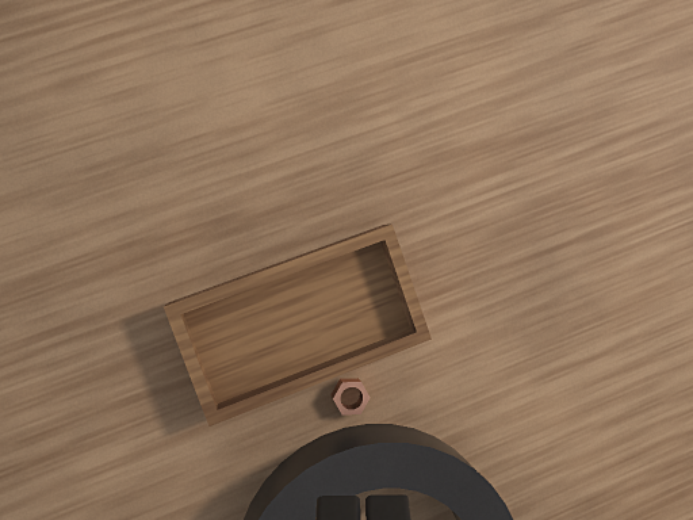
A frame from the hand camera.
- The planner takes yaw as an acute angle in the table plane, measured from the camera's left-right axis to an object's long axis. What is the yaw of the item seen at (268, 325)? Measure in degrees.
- 20 degrees.
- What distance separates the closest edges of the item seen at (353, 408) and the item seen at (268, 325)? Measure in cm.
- 0.5 cm.
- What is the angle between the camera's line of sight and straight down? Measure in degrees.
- 10 degrees.
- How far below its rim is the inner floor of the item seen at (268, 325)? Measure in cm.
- 0.9 cm.
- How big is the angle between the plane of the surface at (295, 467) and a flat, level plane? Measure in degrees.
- 89 degrees.
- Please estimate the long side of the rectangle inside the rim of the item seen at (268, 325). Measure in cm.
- 8.0 cm.
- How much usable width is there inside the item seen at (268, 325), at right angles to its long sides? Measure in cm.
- 3.8 cm.
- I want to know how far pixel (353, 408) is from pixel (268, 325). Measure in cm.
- 4.7 cm.
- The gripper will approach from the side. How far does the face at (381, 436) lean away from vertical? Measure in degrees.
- 1 degree.
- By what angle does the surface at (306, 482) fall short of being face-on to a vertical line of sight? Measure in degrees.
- 0 degrees.
